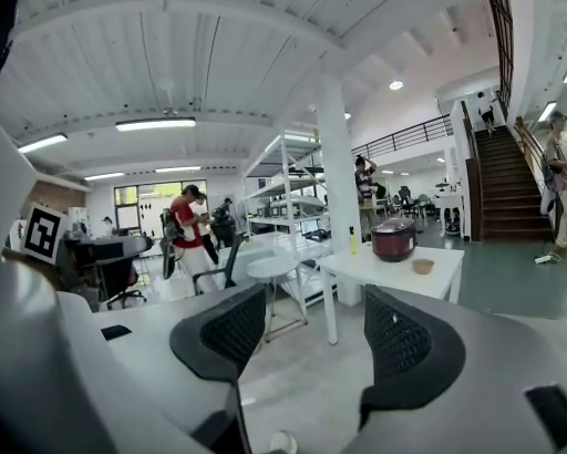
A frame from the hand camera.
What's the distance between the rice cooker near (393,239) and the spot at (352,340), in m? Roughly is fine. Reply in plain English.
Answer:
Measured point to point, the rice cooker near (393,239) and the spot at (352,340) are 1.0 m apart.
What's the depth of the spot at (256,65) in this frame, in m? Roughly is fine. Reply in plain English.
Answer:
Measured from the camera, the spot at (256,65) is 1.4 m away.
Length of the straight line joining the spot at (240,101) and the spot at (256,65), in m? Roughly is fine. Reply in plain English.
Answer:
The real-world distance between the spot at (240,101) and the spot at (256,65) is approximately 0.8 m.
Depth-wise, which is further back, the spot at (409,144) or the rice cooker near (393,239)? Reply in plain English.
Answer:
Between the spot at (409,144) and the rice cooker near (393,239), the more distant from the lens is the spot at (409,144).
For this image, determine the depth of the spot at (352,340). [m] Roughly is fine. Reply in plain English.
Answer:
Seen from the camera, the spot at (352,340) lies at a depth of 1.2 m.
